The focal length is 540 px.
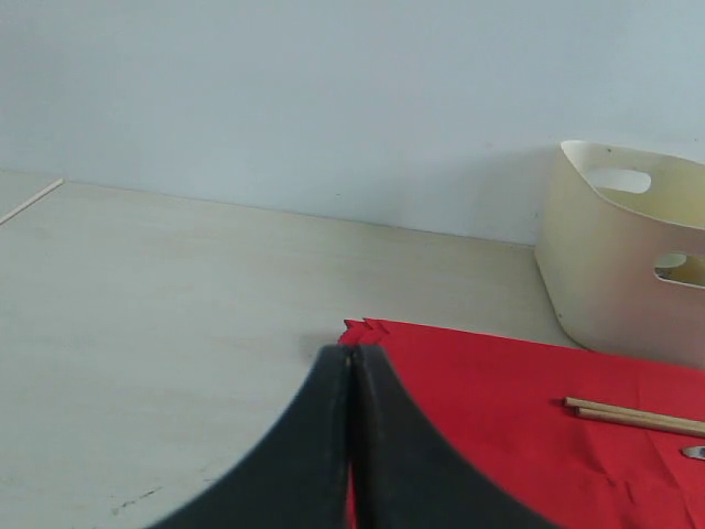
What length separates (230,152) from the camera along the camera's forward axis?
0.68 m

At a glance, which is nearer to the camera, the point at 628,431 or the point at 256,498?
the point at 256,498

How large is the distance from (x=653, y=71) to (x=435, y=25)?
0.24 metres

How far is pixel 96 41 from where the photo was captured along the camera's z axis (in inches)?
24.93

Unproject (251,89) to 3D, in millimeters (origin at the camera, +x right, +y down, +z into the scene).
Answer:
(-117, -178, 644)

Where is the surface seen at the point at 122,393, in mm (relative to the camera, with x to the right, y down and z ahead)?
(-165, 111, 395)

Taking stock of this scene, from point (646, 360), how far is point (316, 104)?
437 mm

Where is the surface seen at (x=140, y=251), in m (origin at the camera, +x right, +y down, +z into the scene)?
(-0.219, 0.012, 0.569)

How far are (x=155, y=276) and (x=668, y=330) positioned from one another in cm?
47.6

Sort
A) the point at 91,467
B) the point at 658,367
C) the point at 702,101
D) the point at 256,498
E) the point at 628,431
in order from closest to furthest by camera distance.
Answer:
the point at 256,498, the point at 91,467, the point at 628,431, the point at 658,367, the point at 702,101

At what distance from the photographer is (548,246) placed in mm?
615

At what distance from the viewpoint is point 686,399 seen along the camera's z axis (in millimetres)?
450

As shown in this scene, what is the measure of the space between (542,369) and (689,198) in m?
0.32

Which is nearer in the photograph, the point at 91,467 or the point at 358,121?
the point at 91,467

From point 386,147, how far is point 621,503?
1.450 ft

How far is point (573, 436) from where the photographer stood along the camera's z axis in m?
0.40

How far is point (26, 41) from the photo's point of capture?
0.64 m

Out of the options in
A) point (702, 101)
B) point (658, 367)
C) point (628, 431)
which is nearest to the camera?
point (628, 431)

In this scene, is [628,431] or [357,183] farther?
[357,183]

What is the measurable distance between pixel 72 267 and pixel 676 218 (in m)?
0.66

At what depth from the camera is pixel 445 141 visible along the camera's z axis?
65.5cm

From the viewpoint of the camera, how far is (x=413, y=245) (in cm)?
66.8

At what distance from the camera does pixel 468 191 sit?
679 millimetres
